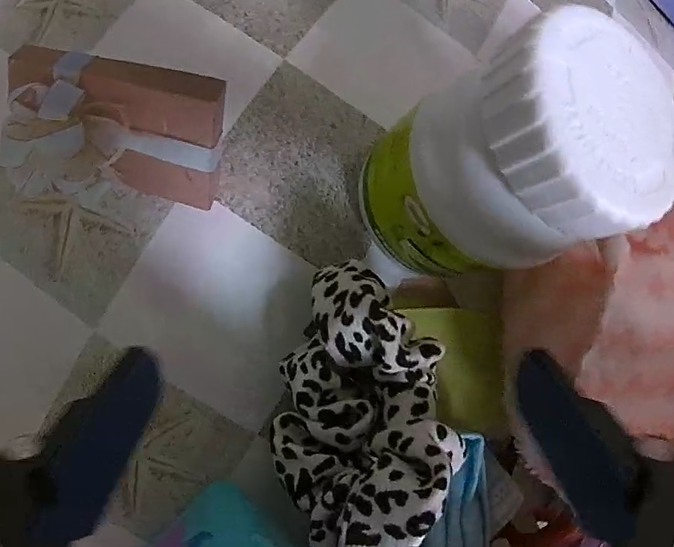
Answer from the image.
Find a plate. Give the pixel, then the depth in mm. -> Not in view.
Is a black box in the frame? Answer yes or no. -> No.
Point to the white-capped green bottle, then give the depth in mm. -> (522, 160), 79mm
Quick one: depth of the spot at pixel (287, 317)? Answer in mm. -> 158mm.
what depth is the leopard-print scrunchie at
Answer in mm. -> 122mm.
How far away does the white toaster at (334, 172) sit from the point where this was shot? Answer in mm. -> White toaster not visible.
